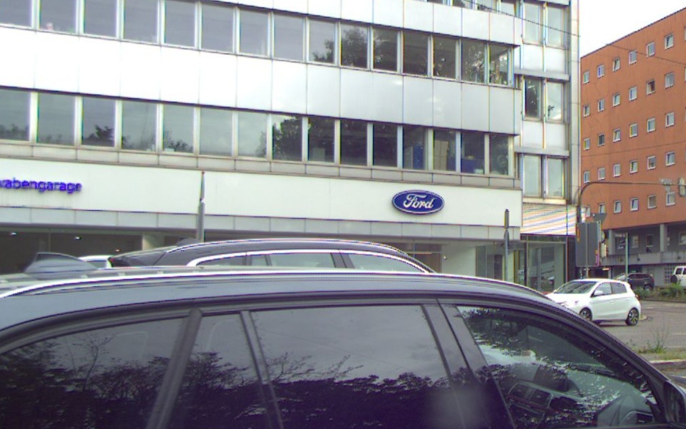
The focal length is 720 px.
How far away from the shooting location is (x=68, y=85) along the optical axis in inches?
939

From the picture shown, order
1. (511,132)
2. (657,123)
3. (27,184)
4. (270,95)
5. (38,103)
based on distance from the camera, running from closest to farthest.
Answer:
(27,184) < (270,95) < (38,103) < (511,132) < (657,123)

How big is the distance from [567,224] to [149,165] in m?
19.1

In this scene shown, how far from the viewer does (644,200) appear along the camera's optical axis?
2961 inches

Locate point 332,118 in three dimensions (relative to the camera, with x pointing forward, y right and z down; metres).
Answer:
(26.62, -0.33, -3.36)

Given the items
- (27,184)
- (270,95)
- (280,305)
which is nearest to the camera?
(280,305)

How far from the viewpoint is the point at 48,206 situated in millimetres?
23413

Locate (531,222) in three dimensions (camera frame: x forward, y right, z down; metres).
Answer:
(32.35, 8.63, 0.38)

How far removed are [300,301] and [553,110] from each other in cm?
3475

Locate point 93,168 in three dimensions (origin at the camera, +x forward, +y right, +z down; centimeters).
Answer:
(2385, -794, -140)

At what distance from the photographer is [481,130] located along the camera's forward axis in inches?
1124

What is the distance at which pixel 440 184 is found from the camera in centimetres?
2750

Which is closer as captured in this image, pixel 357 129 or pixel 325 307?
pixel 325 307

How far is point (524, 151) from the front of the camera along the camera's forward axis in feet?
112

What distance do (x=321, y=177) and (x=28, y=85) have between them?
9.73 meters

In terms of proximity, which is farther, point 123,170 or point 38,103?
point 38,103

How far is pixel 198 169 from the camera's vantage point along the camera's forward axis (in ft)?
71.1

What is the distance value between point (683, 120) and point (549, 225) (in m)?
45.6

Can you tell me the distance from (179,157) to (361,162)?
6446 mm

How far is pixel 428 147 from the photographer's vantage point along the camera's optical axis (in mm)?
27811

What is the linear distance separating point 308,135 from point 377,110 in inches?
161

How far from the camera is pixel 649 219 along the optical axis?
76.8 metres

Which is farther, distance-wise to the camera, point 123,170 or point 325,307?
point 123,170
